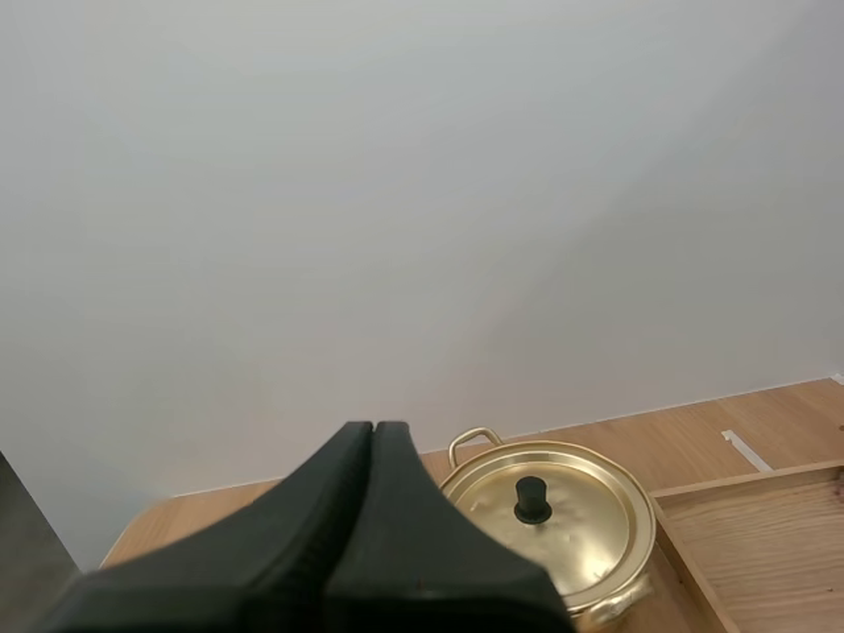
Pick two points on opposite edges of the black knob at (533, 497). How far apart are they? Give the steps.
True size: about 3.3 cm
Endpoints: (533, 476), (533, 524)
Size in the image = 524 - 476 = 48 px
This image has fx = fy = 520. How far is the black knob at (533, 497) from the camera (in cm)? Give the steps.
Depth = focal length * true size / size in the image = 520 * 3.3 / 48 = 35.8 cm
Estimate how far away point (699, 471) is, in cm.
49.4
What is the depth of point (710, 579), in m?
0.379
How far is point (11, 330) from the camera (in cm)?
51.4
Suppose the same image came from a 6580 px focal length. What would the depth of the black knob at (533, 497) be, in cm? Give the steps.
Depth = focal length * true size / size in the image = 6580 * 3.3 / 48 = 452.4 cm
